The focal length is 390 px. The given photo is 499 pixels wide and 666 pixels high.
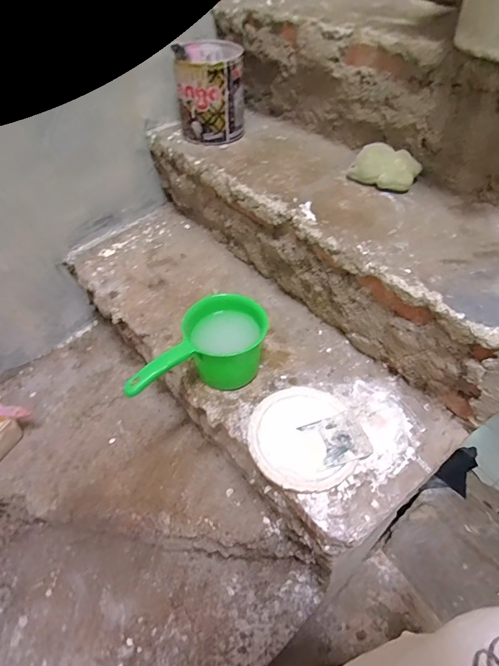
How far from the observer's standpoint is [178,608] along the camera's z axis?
2.678ft

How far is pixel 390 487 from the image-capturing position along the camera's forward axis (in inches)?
22.48

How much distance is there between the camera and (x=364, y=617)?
38.18 inches

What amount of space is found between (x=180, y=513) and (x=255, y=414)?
0.28 m

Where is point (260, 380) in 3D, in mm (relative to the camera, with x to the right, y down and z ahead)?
(19, 85, 695)

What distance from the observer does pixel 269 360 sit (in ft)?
2.38

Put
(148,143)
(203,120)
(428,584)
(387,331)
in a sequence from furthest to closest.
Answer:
(428,584), (148,143), (203,120), (387,331)

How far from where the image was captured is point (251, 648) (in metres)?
0.77

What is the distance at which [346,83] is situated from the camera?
707 mm

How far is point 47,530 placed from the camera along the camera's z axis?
87.7 cm

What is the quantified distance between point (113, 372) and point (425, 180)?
80.0 cm

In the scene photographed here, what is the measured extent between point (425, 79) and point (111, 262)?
70.0 centimetres

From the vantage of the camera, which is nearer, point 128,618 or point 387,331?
point 387,331

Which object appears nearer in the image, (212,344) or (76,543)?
(212,344)

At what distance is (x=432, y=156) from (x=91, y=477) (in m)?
0.89

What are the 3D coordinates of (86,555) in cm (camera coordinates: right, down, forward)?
(-36.4, 49.7, 87.7)

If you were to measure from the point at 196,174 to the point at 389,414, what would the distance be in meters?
0.60

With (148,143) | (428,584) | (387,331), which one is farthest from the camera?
(428,584)

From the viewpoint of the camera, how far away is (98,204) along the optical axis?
0.91m

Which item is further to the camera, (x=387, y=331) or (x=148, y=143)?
(x=148, y=143)

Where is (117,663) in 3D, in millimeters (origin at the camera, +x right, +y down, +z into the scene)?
(-256, 640, 762)

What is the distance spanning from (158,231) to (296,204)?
0.41 m

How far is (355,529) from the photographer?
0.54 meters
